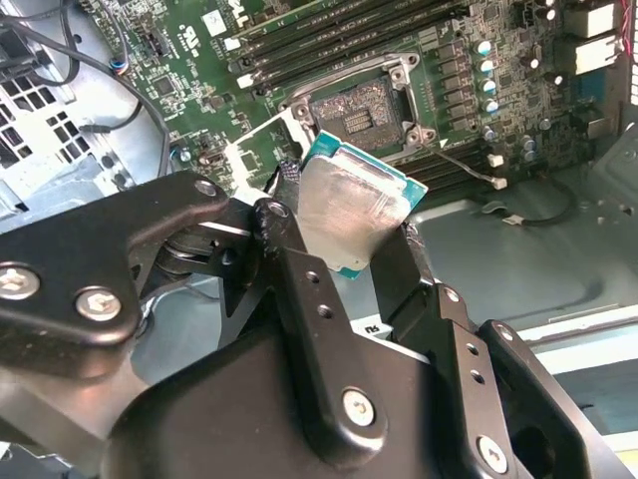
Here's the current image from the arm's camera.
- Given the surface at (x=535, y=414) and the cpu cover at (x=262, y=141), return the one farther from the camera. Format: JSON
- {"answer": "cpu cover at (x=262, y=141)"}
